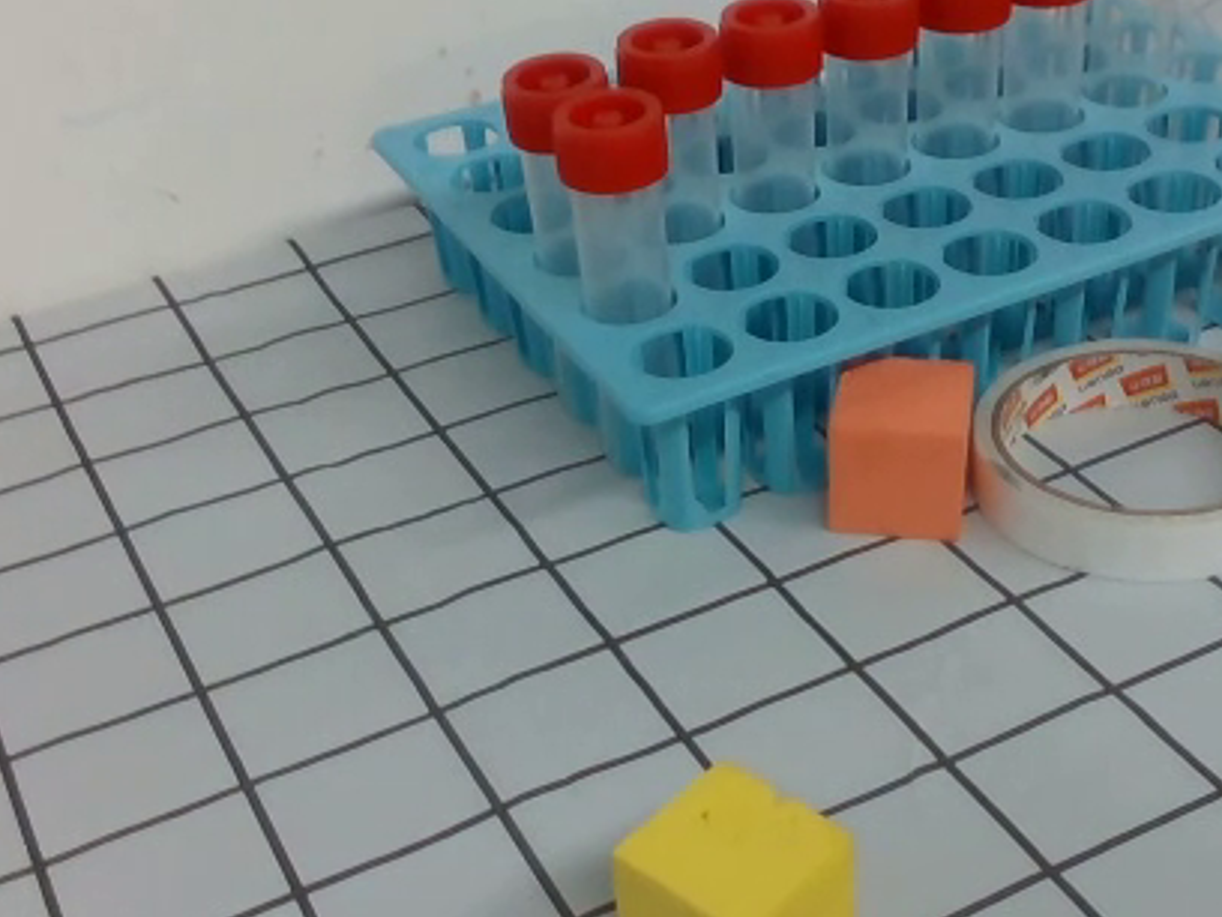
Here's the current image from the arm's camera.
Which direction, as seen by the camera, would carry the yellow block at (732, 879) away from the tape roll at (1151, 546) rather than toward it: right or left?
left
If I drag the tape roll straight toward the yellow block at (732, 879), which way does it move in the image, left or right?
left
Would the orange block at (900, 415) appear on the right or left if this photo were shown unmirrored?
right
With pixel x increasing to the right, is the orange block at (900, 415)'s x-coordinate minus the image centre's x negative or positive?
positive
